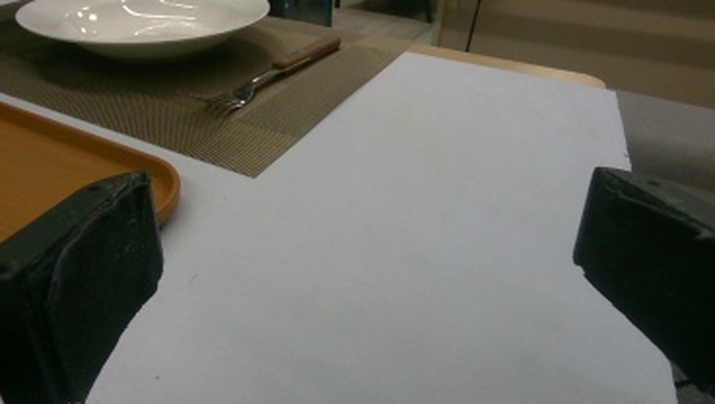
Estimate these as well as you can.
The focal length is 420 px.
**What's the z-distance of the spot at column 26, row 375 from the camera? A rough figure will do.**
6 cm

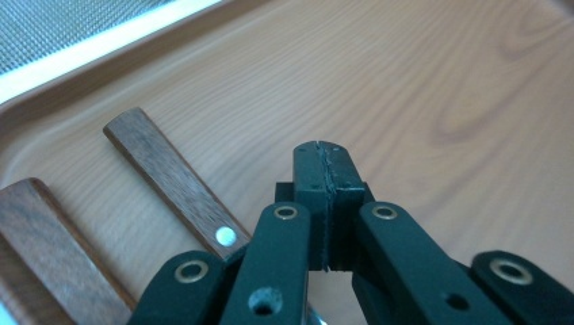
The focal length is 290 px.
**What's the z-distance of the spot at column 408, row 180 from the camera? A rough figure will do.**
14 cm

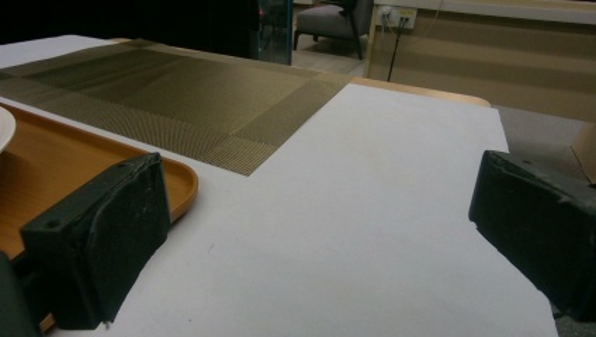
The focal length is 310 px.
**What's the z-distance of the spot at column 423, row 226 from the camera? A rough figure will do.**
20 cm

